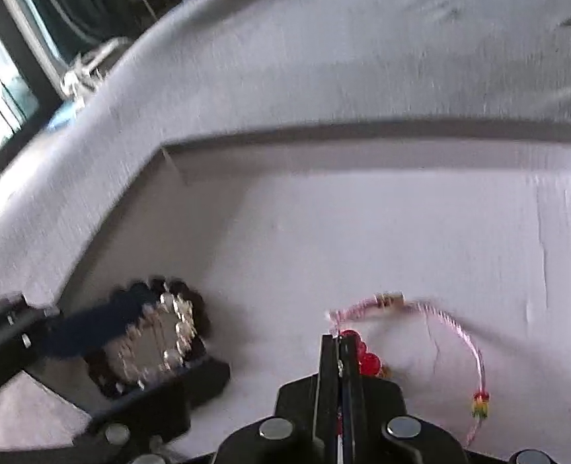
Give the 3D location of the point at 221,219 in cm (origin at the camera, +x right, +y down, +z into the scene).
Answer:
(-4.2, -0.8, 26.6)

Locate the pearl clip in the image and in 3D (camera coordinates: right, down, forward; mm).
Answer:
[162,340], at (-65, 55, 200)

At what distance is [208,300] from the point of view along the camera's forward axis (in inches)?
8.85

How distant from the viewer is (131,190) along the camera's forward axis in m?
0.271

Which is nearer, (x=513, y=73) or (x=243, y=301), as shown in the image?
(x=243, y=301)

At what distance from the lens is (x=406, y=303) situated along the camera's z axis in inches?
7.03

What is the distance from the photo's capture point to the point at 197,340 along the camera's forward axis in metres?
0.199

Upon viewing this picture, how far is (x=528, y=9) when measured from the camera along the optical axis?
361 mm

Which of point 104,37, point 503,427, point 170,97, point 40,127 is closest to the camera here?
point 503,427

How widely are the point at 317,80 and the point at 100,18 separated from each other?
1.803m

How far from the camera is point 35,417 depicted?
0.210m

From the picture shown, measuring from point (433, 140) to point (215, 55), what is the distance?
1.199 feet

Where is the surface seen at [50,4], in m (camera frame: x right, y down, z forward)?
(-1.098, -1.029, 1.410)

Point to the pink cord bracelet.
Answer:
(446,340)

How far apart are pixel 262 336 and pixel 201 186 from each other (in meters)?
0.142

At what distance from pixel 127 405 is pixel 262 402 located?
7.6 cm

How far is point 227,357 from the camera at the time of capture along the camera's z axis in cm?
19.5

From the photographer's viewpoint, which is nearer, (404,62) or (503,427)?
(503,427)

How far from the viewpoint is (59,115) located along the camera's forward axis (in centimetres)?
168.5
